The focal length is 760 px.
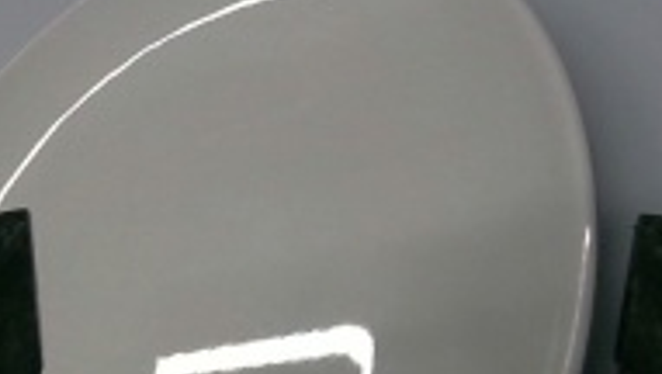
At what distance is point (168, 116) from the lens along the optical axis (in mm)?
199

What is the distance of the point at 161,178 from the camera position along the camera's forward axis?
0.189m

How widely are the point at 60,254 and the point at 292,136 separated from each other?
0.236ft

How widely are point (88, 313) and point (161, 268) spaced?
23mm

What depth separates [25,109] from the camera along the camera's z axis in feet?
0.728

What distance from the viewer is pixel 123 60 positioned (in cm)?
21.8

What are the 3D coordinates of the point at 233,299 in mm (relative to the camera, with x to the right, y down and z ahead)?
(-21, 24, 158)

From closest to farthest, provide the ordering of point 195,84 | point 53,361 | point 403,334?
point 403,334
point 53,361
point 195,84

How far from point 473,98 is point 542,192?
0.026 m

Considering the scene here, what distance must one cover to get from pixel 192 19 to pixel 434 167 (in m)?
0.095

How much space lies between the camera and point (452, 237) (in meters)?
0.139

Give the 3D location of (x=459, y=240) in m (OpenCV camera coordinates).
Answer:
(0.023, 0.010, 0.138)

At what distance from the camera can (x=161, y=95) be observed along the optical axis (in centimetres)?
20.6

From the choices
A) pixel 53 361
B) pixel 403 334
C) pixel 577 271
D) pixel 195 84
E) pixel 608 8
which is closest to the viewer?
pixel 577 271

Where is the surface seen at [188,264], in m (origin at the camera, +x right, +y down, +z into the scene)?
(-0.033, 0.018, 0.169)

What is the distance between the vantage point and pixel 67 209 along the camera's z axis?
20.1cm

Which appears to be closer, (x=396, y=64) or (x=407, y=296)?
(x=407, y=296)

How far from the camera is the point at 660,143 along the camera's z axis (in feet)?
0.447

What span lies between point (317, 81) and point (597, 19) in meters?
0.061

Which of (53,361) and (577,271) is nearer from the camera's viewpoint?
(577,271)

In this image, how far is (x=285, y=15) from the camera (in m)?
0.192

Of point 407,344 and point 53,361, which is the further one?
point 53,361

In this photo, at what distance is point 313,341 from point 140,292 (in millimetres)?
51
